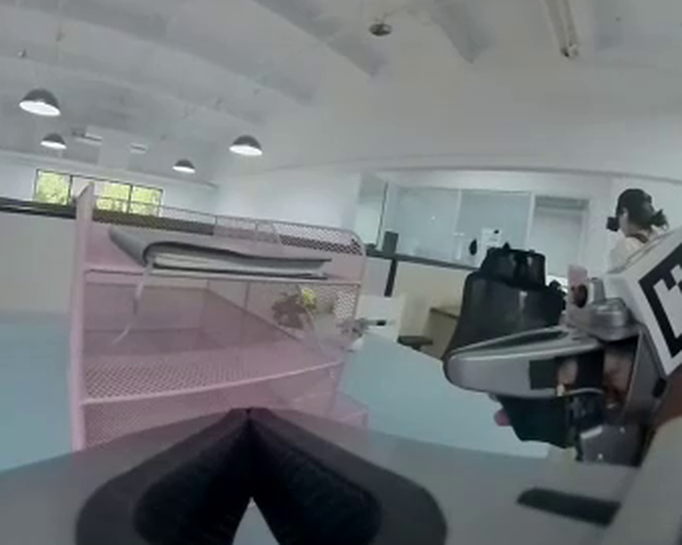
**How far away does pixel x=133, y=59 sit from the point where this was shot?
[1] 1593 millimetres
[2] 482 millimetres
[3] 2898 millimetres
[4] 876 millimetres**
3

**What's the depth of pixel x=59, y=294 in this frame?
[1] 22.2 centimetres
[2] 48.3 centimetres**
2

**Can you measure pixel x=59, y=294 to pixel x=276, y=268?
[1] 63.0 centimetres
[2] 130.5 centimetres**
1

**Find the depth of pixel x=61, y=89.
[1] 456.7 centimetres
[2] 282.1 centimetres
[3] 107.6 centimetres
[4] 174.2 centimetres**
2

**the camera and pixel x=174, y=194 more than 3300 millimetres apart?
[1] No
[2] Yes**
2

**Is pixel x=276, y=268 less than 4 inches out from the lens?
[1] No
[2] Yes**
1

